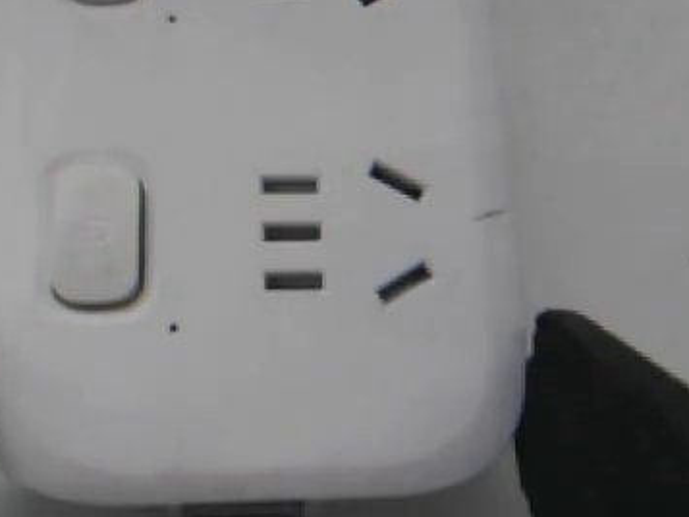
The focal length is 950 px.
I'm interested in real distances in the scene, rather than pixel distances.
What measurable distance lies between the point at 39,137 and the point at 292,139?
0.034 meters

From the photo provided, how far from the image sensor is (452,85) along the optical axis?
134mm

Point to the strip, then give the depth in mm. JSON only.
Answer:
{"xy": [249, 132], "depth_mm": 127}

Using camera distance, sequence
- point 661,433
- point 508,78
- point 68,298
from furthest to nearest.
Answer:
point 508,78 > point 68,298 > point 661,433

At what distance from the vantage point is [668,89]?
0.573ft

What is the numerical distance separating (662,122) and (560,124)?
0.061ft

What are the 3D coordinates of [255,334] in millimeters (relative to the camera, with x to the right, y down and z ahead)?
(-11, 10, 121)

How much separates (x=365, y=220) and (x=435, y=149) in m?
0.014

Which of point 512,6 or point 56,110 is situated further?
point 512,6

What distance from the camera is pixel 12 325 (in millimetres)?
117

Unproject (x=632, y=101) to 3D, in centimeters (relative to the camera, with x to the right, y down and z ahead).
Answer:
(5.0, -2.8, 17.3)

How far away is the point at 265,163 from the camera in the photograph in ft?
0.414

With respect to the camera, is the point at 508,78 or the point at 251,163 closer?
the point at 251,163

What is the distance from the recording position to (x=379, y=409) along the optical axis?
0.397 ft

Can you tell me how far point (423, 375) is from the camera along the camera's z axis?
123 millimetres

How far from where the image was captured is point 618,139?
17.1 cm

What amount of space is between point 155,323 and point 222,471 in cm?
2.0

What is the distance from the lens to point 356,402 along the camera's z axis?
12.1 centimetres
